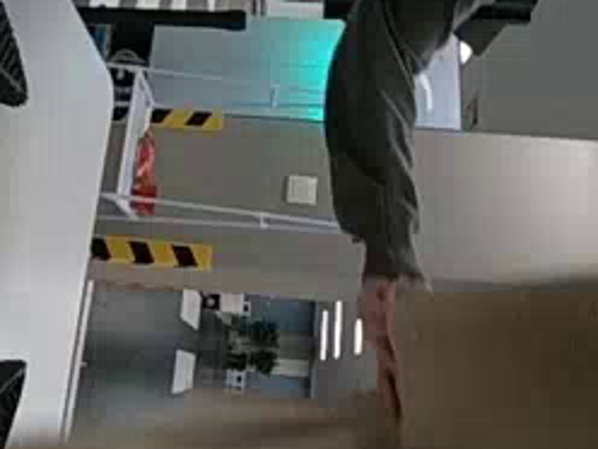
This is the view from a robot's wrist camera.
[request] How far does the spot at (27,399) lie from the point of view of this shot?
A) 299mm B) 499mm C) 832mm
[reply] B
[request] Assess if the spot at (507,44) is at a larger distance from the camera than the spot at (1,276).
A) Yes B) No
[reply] A
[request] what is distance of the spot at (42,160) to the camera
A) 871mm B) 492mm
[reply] B
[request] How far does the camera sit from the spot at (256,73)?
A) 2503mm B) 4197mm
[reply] A
